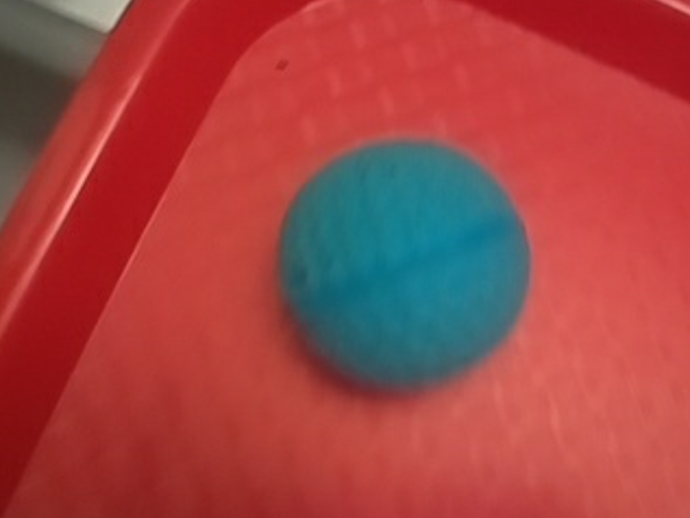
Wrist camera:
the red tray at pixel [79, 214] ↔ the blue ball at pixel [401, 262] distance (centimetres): 6.2
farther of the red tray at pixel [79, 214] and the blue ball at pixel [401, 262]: red tray
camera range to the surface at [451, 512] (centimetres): 12.7
